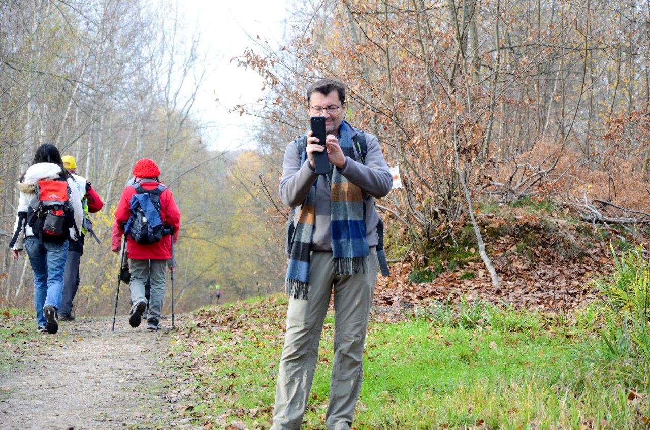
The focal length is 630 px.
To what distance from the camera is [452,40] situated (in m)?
10.6

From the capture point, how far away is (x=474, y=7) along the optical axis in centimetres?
998

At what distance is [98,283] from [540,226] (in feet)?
53.0

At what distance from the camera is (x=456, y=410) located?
153 inches

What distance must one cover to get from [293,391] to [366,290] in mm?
732

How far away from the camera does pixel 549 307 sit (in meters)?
8.14

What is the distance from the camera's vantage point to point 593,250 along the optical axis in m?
11.1

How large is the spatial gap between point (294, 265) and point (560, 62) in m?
17.1

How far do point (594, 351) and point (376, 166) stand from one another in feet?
7.74

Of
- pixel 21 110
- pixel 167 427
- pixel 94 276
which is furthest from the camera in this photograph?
pixel 94 276

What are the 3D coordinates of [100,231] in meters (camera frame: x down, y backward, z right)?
(0.57, -22.30, -7.92)

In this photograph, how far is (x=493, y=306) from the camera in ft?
24.8

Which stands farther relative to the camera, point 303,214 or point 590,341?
point 590,341

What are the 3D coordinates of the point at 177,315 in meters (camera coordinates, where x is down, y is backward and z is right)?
(1.89, -11.90, -2.77)

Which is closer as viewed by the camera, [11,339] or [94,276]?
[11,339]

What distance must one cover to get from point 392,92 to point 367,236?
6.77 meters

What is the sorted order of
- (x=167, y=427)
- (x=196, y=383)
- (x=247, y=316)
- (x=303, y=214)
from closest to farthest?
(x=303, y=214) < (x=167, y=427) < (x=196, y=383) < (x=247, y=316)

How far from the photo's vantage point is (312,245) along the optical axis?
3.71 m

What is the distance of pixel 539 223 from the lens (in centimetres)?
1134

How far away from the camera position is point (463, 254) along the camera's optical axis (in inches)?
427

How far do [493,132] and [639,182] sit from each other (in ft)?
13.2

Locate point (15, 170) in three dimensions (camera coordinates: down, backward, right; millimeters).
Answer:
(-1258, -17969, -8810)

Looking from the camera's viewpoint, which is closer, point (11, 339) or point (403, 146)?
point (11, 339)
